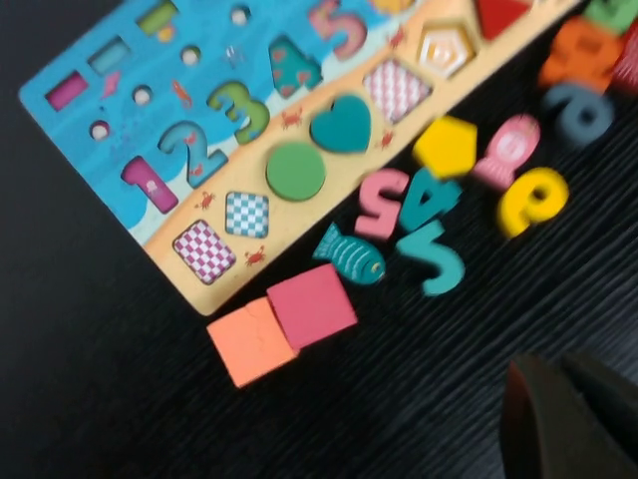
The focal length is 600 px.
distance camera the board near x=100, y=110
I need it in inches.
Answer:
14.8 inches.
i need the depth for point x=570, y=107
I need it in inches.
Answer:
Roughly 13.5 inches from the viewpoint.
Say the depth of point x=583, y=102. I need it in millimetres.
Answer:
343 millimetres or so.
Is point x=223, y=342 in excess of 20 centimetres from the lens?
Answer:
Yes
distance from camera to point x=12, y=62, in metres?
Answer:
Looks like 0.385 metres.
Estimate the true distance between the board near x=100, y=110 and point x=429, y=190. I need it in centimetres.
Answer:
My estimate is 20.6 centimetres.
